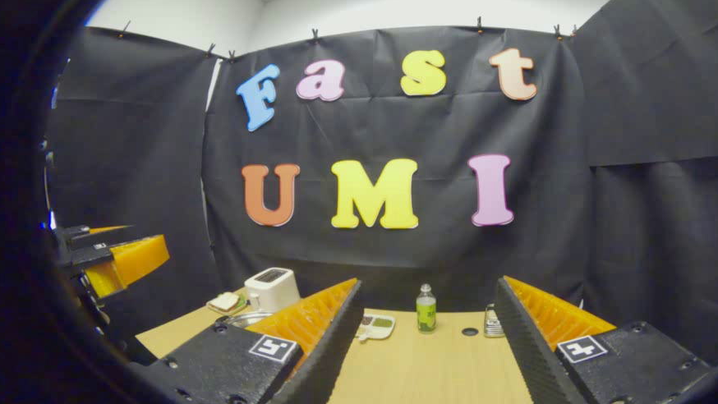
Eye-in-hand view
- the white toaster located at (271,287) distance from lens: 87 cm
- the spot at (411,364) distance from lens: 60 cm
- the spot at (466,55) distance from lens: 95 cm
